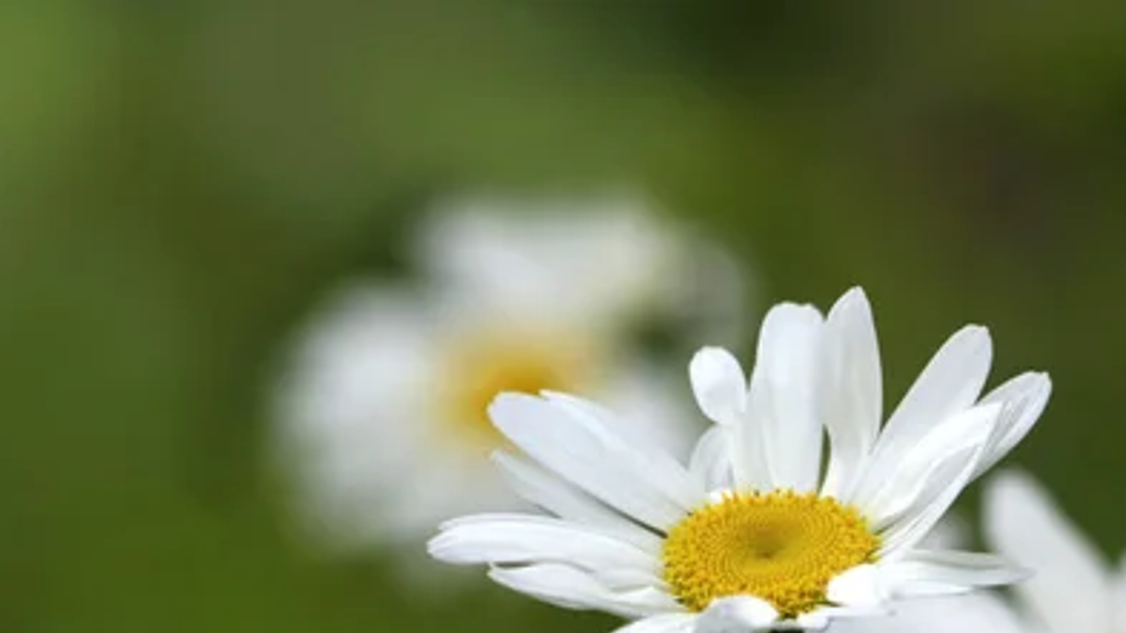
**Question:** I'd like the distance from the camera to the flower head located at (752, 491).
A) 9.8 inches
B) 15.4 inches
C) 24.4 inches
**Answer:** A

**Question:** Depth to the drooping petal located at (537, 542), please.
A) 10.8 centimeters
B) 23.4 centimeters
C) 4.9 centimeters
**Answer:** B

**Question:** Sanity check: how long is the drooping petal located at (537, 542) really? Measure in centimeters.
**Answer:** 1.6 centimeters

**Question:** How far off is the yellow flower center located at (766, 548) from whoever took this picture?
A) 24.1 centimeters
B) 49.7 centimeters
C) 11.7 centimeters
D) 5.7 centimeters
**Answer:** A

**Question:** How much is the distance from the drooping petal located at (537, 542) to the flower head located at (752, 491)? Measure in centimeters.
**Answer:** 2.1 centimeters

